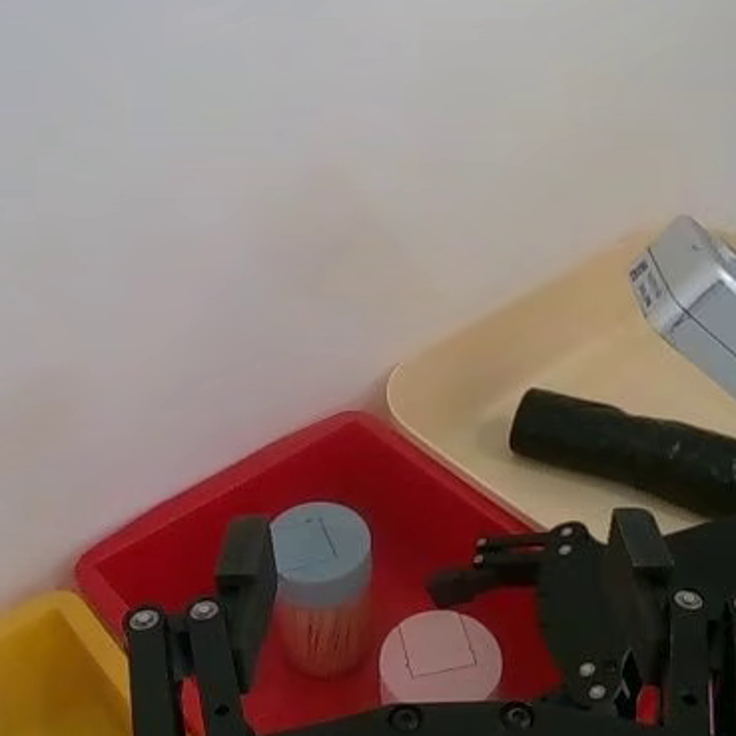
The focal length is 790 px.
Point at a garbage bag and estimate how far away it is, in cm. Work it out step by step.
Location: (641, 439)
Opposite edges: (632, 485), (654, 417)
Span in pixels = sqrt((654 - 632)^2 + (485 - 417)^2) = 71 px
Actual span: about 4.7 cm
Depth = focal length * actual span / span in pixels = 790 * 4.7 / 71 = 52.3 cm
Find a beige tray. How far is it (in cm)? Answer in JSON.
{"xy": [461, 379], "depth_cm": 53.3}
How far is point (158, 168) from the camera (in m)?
0.314
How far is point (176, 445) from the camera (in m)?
0.390
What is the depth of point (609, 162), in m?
0.554
